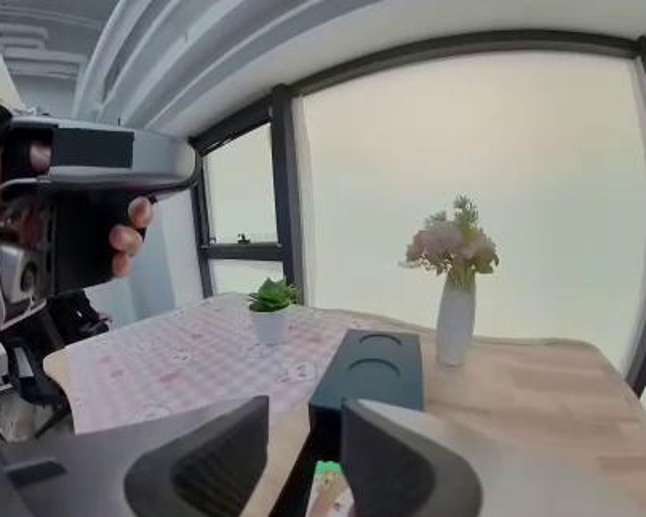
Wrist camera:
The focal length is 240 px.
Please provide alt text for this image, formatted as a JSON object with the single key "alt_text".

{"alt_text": "A gripper's dark jaws in front of a wooden table with a checked cloth, a potted green plant, a dark box and a white vase of flowers, beside large pale windows."}

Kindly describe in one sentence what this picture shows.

The picture shows a view past the dark jaws of a gripper toward a wooden table by frosted-looking windows, bearing a pink and white checked cloth, a small potted plant, a dark box and a white vase of flowers, while a hand holds a grey and black device at the left.

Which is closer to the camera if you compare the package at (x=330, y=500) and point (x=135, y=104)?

package at (x=330, y=500)

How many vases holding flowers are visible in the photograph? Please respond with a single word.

One

